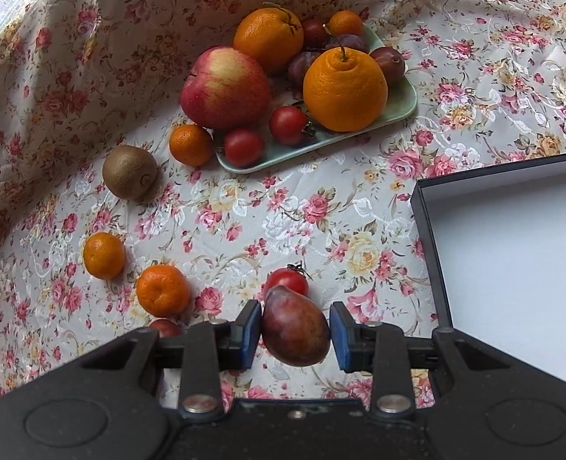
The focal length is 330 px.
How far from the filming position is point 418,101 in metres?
0.27

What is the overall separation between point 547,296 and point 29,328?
0.53 metres

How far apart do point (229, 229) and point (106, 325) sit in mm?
154

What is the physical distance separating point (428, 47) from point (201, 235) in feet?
0.98

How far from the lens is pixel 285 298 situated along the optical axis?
0.444 ft

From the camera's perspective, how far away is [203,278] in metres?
0.27

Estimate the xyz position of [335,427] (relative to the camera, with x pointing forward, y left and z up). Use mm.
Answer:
(50, -9, -35)

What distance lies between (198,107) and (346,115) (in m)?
0.12

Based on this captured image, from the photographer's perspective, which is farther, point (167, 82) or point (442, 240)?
point (167, 82)

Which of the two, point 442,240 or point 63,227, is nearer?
point 442,240

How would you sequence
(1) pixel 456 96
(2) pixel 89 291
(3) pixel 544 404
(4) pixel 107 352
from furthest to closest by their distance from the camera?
(2) pixel 89 291
(1) pixel 456 96
(4) pixel 107 352
(3) pixel 544 404

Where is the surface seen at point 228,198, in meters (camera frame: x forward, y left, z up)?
(0.283, 0.047, 0.027)

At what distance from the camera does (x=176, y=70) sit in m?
0.32

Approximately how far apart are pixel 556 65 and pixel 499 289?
26.7 centimetres

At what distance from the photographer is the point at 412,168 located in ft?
0.83

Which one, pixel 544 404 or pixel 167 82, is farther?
pixel 167 82

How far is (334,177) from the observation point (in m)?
0.27

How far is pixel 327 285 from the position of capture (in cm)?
24.1

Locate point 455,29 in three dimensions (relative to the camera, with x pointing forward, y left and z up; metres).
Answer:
(0.288, -0.194, 0.231)

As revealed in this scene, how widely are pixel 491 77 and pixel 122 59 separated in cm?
37.2

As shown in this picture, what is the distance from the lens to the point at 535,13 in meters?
0.25

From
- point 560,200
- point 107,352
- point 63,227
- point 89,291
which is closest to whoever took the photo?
point 107,352

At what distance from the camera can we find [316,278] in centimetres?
24.5
